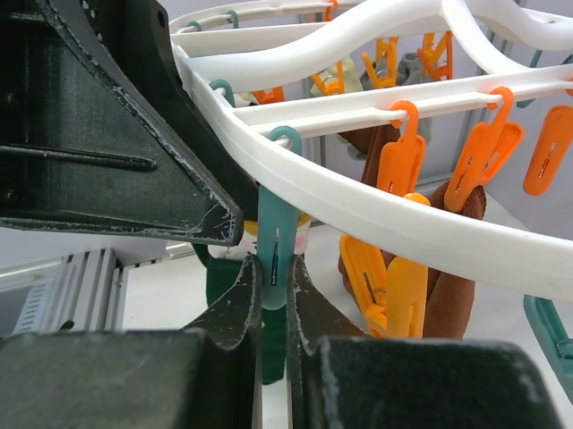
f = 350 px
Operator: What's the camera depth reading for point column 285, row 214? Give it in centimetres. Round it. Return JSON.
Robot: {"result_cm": 12}
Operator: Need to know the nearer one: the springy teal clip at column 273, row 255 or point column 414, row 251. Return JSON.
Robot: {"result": "point column 414, row 251"}
